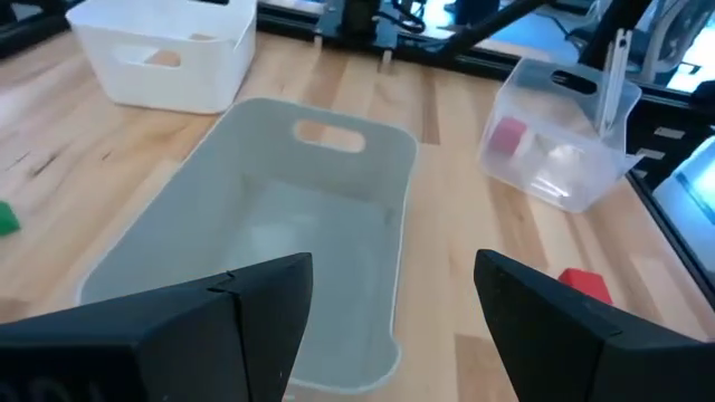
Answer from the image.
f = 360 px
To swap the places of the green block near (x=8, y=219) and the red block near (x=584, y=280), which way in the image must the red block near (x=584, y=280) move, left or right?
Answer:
Left.
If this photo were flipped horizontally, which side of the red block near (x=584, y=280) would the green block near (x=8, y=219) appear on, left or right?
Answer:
Right.
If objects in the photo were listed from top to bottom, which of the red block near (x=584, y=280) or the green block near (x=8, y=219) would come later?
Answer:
The red block.
